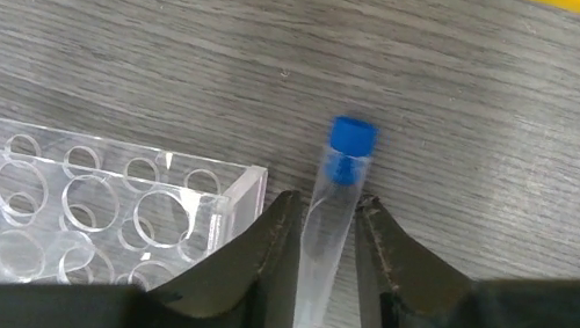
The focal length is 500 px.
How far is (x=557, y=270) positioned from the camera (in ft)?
0.474

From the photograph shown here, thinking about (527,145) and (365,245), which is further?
(527,145)

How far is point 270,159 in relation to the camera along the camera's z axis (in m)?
0.152

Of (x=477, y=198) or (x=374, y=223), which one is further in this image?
(x=477, y=198)

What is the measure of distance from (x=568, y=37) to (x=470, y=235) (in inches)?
2.47

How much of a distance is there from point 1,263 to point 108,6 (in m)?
0.085

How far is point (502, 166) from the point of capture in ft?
0.459

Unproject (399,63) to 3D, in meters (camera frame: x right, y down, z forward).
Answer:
(0.031, -0.028, 0.138)

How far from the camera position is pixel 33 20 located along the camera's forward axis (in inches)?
6.08

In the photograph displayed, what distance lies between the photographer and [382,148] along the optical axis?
14.5 cm

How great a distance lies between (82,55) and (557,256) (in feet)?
0.505

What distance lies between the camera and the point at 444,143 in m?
0.141

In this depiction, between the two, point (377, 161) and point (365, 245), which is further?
point (377, 161)

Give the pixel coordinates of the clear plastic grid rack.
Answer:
[59,196]

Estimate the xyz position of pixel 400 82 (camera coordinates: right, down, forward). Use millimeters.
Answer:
(32, -23, 139)

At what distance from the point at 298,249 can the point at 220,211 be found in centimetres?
2.5

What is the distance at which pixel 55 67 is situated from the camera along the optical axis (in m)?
0.157

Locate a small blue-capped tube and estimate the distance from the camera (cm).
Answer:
[334,186], 14.6 cm

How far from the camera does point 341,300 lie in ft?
0.523
